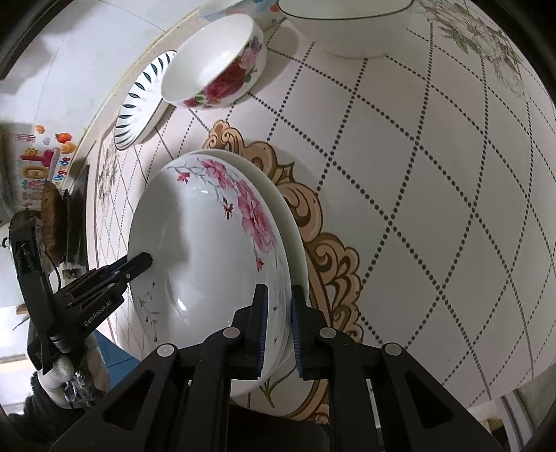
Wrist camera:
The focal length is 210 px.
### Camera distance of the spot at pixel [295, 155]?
161 millimetres

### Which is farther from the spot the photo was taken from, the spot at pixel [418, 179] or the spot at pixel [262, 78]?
the spot at pixel [262, 78]

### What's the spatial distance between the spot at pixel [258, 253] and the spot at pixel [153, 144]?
241 millimetres

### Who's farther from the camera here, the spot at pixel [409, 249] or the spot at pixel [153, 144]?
the spot at pixel [153, 144]

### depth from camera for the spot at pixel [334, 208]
149 millimetres

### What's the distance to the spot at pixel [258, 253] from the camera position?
147 millimetres

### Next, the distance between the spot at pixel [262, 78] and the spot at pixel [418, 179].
171 millimetres

